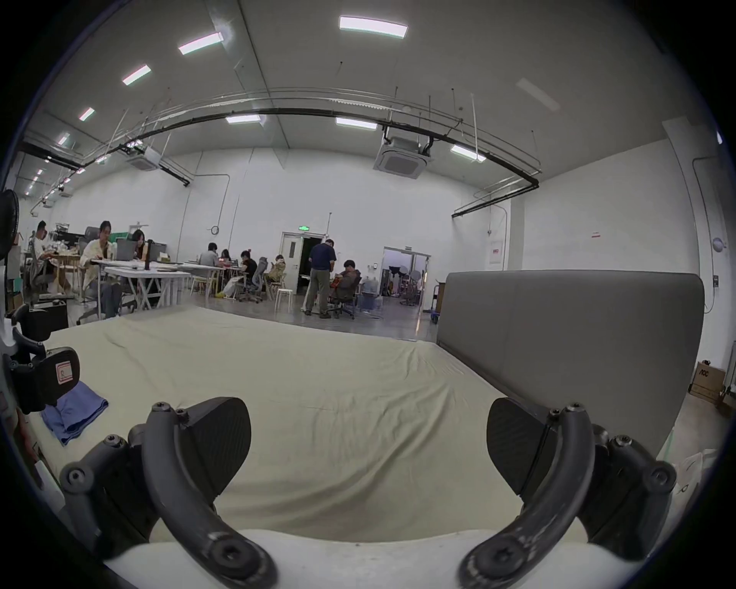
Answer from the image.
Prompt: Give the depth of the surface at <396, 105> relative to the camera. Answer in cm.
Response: 397.4 cm

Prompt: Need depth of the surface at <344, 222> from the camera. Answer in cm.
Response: 706.1 cm

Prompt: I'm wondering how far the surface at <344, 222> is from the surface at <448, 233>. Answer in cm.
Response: 379.6 cm

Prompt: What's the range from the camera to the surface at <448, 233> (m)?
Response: 7.512 m

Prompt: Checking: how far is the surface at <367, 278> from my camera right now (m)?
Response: 7.234 m

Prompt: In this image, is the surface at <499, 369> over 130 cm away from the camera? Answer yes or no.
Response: no

